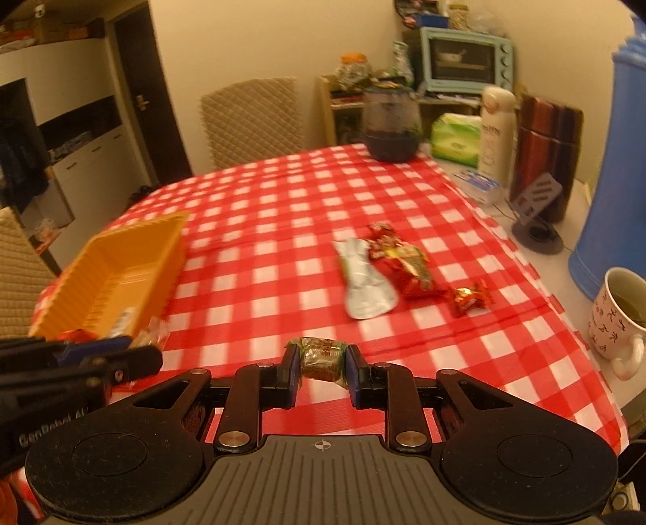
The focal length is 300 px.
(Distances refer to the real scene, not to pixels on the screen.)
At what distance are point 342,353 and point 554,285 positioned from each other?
0.325 meters

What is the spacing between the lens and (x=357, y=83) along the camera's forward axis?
1084 mm

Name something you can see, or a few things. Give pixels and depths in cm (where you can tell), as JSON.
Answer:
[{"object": "red packet", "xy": [410, 267], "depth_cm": 31.0}, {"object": "silver pouch", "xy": [365, 283], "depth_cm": 31.2}, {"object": "green-wrapped candy", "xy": [323, 364], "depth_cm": 12.9}, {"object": "small red-gold candy", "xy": [470, 299], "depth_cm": 28.1}, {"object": "patterned mug", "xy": [618, 315]}, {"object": "basket", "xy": [133, 242], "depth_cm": 42.0}]

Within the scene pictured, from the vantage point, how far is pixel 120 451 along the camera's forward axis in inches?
1.74

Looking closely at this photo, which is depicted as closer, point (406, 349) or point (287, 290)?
point (406, 349)

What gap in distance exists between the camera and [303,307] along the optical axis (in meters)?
0.327

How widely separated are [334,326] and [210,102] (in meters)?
1.209

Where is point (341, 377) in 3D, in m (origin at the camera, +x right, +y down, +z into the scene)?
(0.009, 0.044, 0.128)

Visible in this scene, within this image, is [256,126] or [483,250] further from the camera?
[256,126]

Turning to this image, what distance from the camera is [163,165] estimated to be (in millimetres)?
2932

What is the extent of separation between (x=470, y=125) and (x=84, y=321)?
2.663 feet

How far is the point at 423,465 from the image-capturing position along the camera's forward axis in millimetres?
48

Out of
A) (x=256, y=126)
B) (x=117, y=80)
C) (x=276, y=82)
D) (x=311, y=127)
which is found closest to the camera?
(x=276, y=82)

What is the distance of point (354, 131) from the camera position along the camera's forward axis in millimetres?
1366

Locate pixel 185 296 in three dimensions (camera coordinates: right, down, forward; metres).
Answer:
(-0.180, 0.023, 0.368)

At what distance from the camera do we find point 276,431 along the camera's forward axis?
0.738ft

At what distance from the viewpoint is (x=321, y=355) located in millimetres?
132

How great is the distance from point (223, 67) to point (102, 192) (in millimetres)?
1829
